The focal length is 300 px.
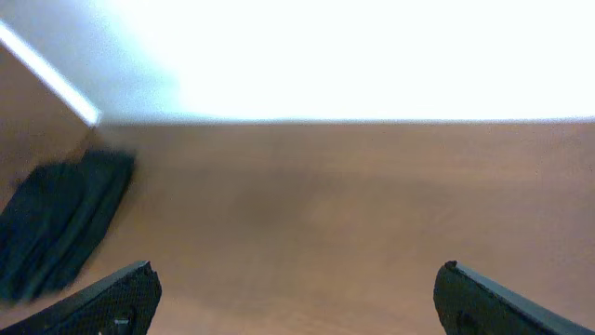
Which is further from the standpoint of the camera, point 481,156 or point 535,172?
point 481,156

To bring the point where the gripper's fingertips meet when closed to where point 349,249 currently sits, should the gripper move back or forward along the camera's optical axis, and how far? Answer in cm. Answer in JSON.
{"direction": "forward", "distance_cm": 37.6}

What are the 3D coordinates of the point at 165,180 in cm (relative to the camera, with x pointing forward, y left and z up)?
(69.4, 29.9, -3.1)

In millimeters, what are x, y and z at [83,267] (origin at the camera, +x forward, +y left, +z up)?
(596, 422, -201)

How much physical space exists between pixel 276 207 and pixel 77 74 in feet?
2.270

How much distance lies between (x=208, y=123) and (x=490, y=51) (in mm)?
623

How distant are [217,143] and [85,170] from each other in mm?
296

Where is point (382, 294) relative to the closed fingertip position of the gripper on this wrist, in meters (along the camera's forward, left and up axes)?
(0.322, -0.122, -0.142)

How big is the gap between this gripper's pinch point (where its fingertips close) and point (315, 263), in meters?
0.395

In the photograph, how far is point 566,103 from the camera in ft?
1.604

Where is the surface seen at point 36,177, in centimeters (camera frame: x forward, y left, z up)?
(69.8, 60.3, -2.5)

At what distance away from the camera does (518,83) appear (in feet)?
1.592

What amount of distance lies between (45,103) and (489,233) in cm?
108.2

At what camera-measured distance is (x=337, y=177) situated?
1.858 ft

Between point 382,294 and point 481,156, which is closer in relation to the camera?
point 382,294

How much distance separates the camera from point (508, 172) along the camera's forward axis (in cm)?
47.8

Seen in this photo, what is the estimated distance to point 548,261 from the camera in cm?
38.6

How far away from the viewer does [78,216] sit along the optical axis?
610 mm

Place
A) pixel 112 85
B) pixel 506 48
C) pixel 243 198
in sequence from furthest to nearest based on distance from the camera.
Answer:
pixel 112 85
pixel 243 198
pixel 506 48

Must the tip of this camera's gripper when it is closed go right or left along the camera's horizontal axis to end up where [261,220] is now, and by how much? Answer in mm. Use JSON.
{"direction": "left", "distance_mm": 60}

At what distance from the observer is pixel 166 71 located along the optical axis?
2.298 ft

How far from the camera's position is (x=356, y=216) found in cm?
50.3

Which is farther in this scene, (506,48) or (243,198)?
(243,198)

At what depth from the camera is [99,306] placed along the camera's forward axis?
0.069 metres

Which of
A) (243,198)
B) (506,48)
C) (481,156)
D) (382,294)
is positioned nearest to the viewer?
(382,294)

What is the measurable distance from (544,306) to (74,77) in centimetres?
109.7

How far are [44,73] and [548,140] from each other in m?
1.169
